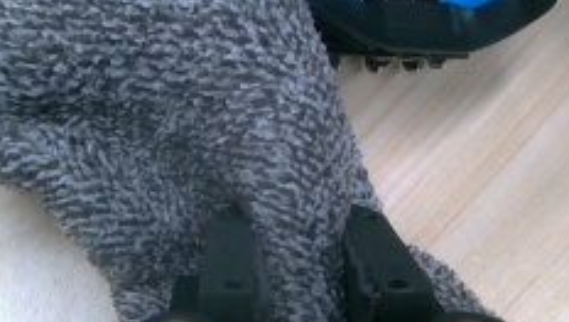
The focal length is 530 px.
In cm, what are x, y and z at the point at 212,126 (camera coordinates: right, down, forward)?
(-1.2, -0.6, 9.0)

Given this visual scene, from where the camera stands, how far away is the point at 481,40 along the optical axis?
0.124m

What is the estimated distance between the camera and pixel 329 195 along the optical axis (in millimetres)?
89

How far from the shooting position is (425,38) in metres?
0.121

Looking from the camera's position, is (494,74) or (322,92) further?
(494,74)

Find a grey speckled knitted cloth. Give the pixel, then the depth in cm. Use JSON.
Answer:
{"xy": [163, 104], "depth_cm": 9.2}

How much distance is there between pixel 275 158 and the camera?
0.087 metres

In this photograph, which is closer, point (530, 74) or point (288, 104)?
point (288, 104)

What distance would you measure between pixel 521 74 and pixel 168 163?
4.62 inches

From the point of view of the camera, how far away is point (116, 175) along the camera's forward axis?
9.2 cm

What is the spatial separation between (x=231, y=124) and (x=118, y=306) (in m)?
0.040

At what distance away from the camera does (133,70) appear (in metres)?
0.090

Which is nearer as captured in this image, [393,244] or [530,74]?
[393,244]

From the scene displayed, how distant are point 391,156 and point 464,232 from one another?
2.8 centimetres

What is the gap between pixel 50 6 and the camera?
0.088m

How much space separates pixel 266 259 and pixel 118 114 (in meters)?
0.036

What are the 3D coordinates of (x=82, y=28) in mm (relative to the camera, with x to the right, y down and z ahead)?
(-34, -22, 88)

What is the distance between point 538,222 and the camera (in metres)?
0.149
